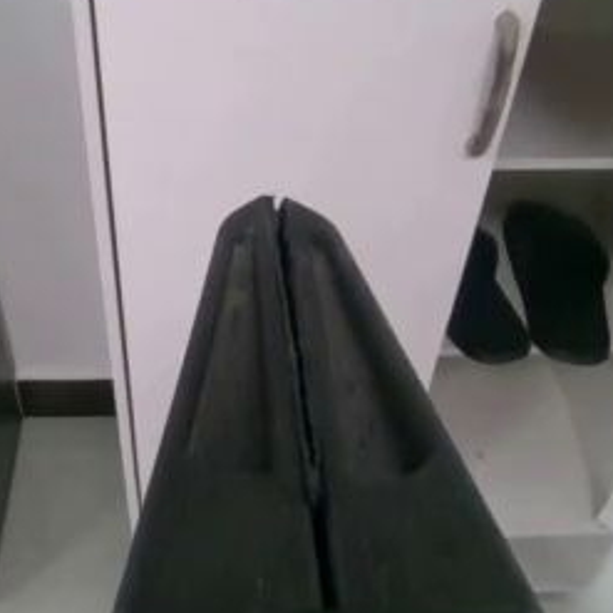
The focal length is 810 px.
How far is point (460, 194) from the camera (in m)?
0.538
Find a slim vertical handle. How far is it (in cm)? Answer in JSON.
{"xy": [507, 26], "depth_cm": 45.3}
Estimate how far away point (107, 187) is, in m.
0.524
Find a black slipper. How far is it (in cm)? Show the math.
Pixel: (552, 246)
Edges: (518, 284), (603, 281)
Span in the image = √((603 − 518)² + (284 − 281)²) = 85 px
Actual span ≈ 7.9 cm
Depth = focal length × actual span ÷ span in the image = 810 × 7.9 ÷ 85 = 75.3 cm
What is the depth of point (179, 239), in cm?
55.9
